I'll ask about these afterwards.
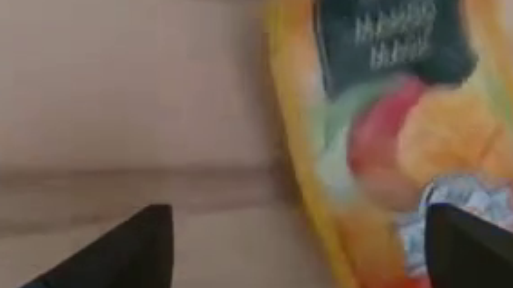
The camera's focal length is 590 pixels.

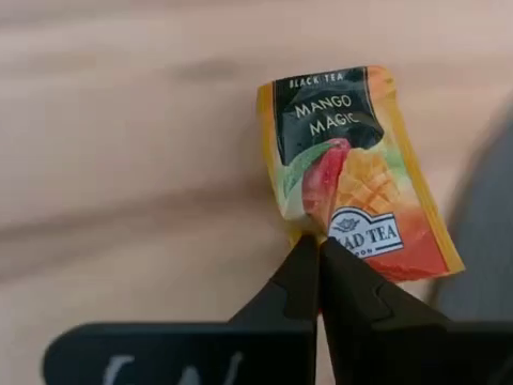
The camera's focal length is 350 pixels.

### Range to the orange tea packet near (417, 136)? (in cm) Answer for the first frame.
The depth is 13.6 centimeters.

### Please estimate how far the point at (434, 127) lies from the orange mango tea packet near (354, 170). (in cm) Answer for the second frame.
The distance is about 3.6 centimeters.

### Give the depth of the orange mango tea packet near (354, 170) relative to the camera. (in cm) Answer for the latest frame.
10.0 centimeters.

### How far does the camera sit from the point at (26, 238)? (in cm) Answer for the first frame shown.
I'd estimate 11.4 centimeters.

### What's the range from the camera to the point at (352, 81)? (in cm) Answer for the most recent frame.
I'd say 10.2 centimeters.

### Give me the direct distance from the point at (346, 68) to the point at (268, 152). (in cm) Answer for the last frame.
About 3.8 centimeters.

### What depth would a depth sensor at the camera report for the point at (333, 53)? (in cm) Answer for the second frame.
About 10.8 centimeters.

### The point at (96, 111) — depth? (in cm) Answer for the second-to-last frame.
Roughly 12.0 centimeters.

